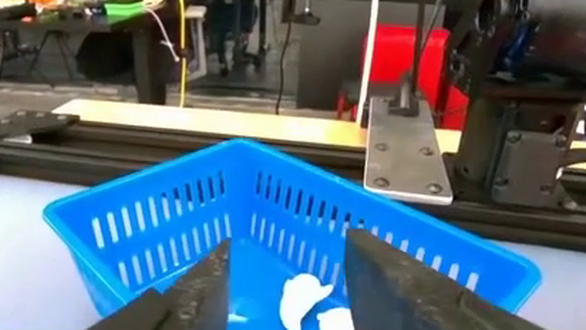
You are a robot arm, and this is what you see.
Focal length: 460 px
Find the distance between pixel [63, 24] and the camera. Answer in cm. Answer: 150.5 cm.
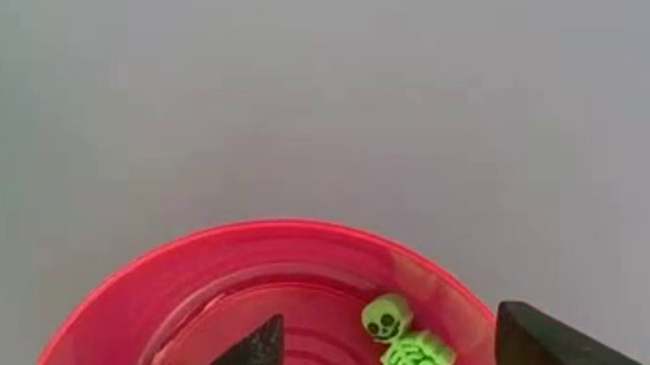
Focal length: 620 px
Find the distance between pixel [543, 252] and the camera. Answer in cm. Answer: 17.8 cm.
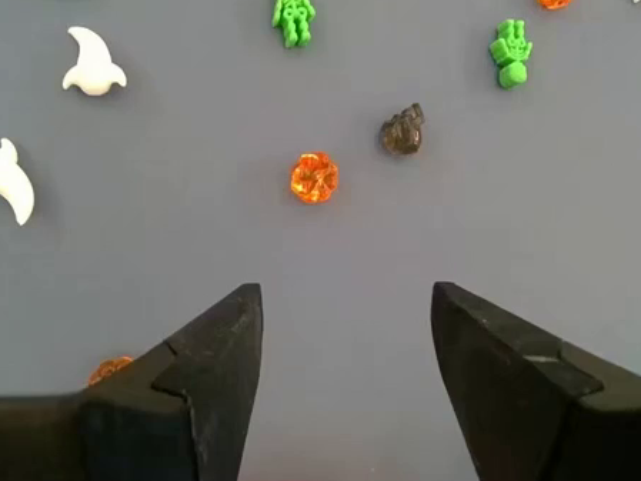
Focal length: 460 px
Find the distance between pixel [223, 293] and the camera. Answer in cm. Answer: 20.9 cm.
